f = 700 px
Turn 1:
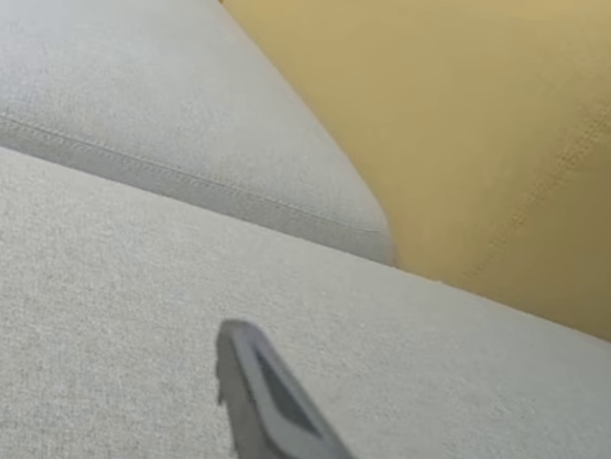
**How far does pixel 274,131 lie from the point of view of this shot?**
84.1 cm

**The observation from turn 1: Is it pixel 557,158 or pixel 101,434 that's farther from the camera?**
pixel 557,158

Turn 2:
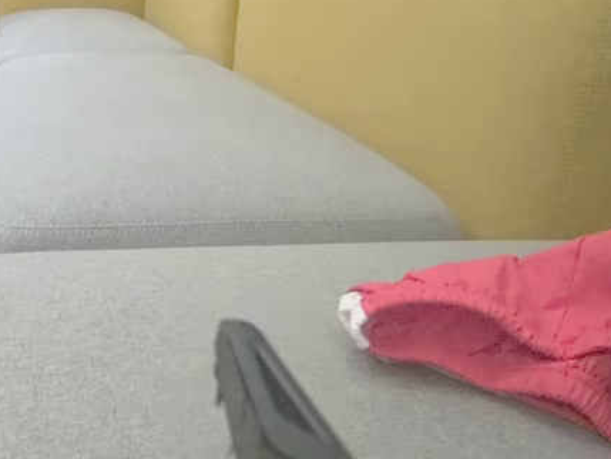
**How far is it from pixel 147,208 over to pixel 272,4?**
92.7 cm

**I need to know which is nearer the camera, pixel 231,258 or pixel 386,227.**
pixel 231,258

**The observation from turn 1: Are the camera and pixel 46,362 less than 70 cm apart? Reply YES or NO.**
YES

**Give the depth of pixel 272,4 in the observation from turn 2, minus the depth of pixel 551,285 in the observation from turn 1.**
68.3 cm

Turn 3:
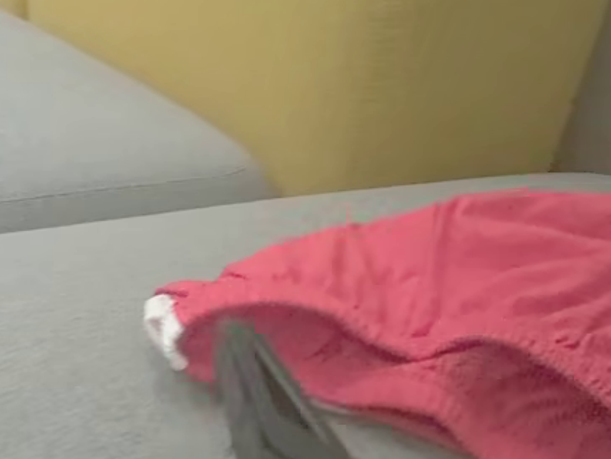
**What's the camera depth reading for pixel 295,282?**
29.9 cm

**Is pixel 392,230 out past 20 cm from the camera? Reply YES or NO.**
YES

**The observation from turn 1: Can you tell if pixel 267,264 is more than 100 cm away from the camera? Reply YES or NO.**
NO

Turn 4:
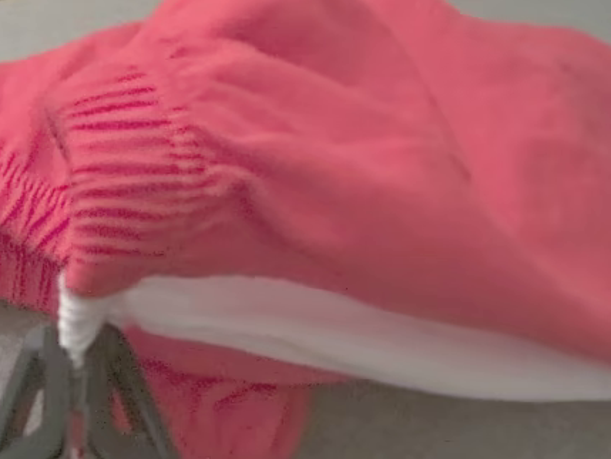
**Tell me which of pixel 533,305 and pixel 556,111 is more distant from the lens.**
pixel 556,111

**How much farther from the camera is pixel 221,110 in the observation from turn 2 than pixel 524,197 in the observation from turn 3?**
71.0 cm

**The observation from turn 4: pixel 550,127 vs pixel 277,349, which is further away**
pixel 550,127

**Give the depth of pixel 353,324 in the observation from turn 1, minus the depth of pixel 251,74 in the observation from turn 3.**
-35.7 cm

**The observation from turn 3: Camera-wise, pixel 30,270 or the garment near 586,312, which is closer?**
the garment near 586,312

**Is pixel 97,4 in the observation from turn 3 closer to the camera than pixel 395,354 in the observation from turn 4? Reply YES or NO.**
NO

